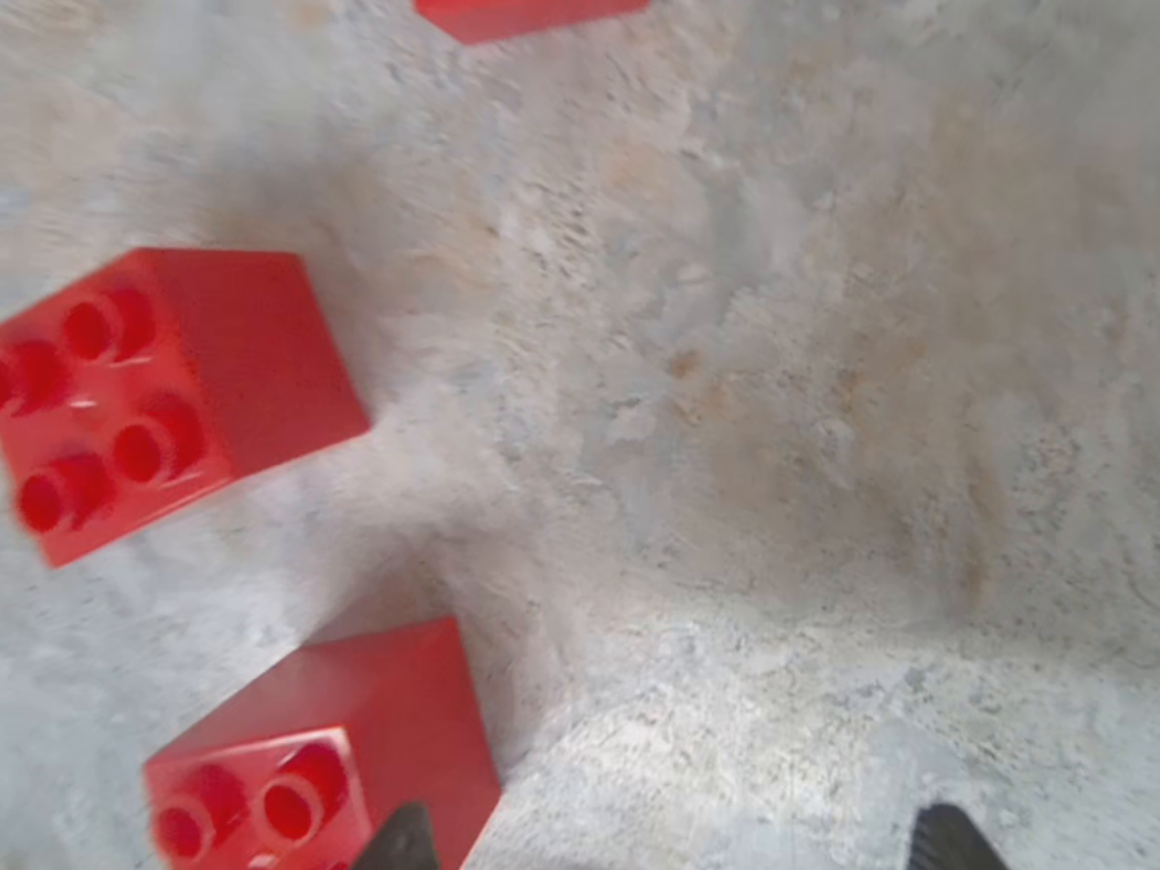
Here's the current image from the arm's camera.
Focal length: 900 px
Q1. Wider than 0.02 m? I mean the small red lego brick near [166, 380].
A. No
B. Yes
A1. B

